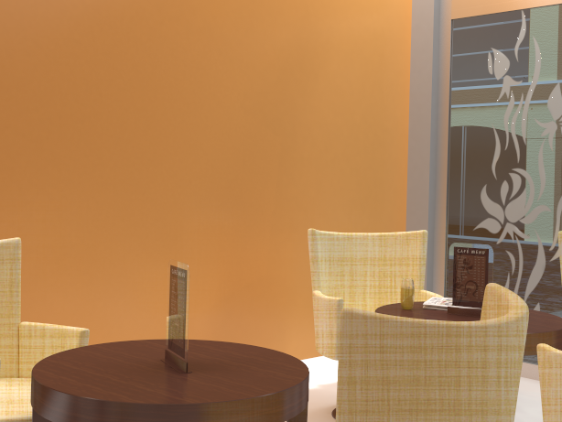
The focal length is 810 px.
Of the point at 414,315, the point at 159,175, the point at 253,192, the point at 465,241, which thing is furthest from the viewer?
the point at 465,241

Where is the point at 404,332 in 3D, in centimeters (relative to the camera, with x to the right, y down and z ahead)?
(26, 26, 173)

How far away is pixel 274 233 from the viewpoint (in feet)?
17.0

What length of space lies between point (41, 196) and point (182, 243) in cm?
93

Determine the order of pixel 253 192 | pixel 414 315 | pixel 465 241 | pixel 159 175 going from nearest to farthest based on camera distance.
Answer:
pixel 414 315, pixel 159 175, pixel 253 192, pixel 465 241

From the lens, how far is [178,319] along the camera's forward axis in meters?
2.62

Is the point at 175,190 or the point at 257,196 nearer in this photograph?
the point at 175,190

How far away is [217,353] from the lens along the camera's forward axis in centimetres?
283

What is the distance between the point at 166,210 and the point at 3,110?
110 centimetres

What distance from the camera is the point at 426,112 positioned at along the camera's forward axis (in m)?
6.00

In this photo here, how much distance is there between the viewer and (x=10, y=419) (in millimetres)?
2730

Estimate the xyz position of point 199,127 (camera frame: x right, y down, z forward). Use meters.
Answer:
(-0.48, -0.49, 4.72)

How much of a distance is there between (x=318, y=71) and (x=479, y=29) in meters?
1.28

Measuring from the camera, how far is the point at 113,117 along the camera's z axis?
14.1ft

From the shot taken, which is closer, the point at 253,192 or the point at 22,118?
the point at 22,118

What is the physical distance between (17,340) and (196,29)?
7.10ft

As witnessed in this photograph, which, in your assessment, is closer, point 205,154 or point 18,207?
point 18,207

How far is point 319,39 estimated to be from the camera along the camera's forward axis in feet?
17.7

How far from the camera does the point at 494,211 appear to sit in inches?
225

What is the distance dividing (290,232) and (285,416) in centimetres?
294

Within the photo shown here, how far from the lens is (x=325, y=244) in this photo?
185 inches

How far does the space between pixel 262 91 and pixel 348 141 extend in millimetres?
877

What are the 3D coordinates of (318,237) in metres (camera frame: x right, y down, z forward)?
(0.22, 0.15, 4.63)
